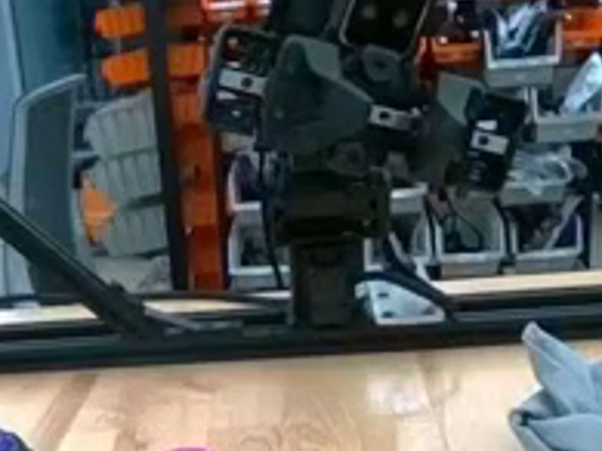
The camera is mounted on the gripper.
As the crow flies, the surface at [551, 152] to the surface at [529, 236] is 0.2 meters.
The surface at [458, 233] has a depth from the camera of 2.5 meters.
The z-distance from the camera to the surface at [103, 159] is 3.0 meters.
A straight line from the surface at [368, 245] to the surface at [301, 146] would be 0.2 meters long.
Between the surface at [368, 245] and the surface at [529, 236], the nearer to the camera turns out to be the surface at [368, 245].
